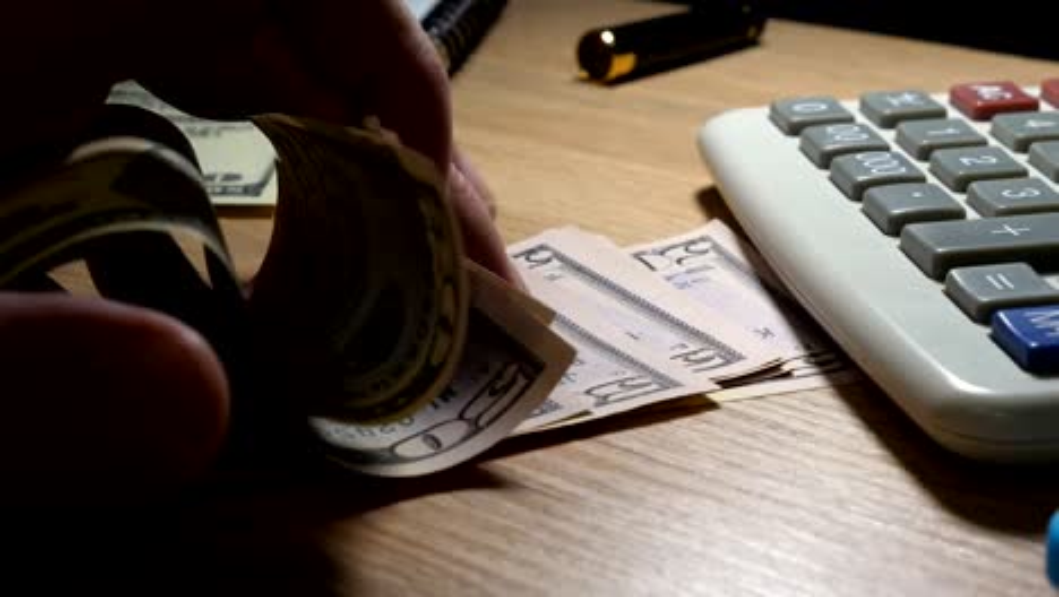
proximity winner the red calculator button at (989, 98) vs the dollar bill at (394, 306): The dollar bill
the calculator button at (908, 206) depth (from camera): 0.34 metres
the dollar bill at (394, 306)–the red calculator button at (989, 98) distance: 0.15 metres
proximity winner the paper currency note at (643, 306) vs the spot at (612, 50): The paper currency note at (643, 306)
